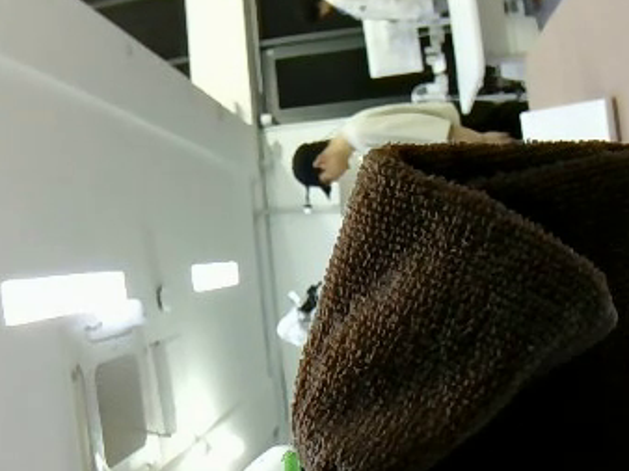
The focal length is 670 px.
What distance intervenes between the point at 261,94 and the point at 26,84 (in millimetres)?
3528

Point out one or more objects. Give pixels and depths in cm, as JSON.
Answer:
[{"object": "dark brown cloth", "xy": [497, 367], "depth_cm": 11.2}]

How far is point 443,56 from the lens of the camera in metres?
5.235

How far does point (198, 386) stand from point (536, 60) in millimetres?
3542

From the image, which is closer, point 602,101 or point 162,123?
point 602,101

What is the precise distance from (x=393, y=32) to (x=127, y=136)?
2550 mm

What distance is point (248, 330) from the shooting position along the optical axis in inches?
206.92

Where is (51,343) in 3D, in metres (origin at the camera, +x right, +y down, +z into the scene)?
(-1.134, 0.452, 2.749)

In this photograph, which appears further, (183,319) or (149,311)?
(183,319)

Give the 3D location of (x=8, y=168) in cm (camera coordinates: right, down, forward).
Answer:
(-127.1, -29.4, 263.2)

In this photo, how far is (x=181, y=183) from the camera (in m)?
4.443

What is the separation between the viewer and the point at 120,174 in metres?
3.634

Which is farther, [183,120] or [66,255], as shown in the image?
[183,120]

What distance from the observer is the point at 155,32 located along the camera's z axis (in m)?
5.905

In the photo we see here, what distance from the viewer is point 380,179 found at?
4.94 inches

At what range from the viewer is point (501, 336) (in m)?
0.112

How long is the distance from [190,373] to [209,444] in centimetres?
50.3

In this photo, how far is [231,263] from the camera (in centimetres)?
512.6
